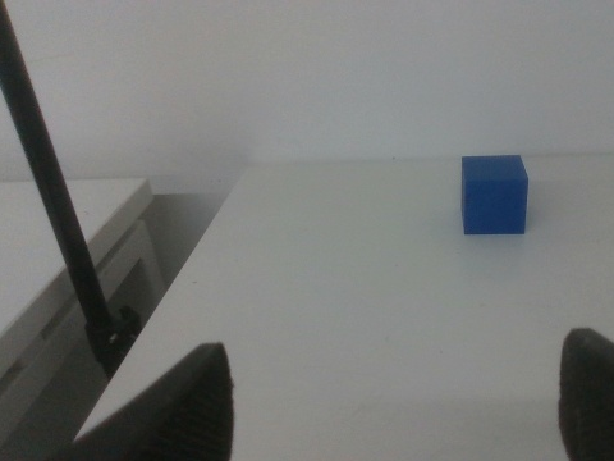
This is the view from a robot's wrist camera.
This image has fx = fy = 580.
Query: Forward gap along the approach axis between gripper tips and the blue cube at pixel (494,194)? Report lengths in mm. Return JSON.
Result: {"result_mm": 332}
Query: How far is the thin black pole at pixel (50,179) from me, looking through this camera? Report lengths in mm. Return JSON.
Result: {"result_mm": 406}
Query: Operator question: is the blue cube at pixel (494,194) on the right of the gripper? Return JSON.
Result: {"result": true}
